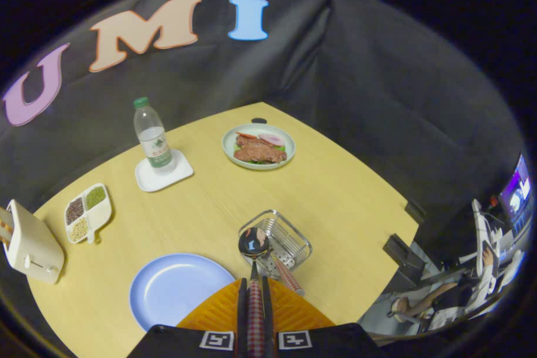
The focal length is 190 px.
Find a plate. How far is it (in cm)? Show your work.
Pixel: (252, 128)
Endpoints: (222, 146), (295, 146)
Size in the image = 295 - 222 = 73 px
Real size ≈ 21.4 cm
Depth = focal length * real size / size in the image = 190 * 21.4 / 73 = 55.7 cm
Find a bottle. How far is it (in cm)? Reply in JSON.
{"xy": [148, 125], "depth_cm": 32.7}
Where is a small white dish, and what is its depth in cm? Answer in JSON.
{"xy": [151, 182], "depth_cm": 43.5}
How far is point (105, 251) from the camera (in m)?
0.311
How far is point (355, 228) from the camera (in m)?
0.392
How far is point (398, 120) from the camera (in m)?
0.571
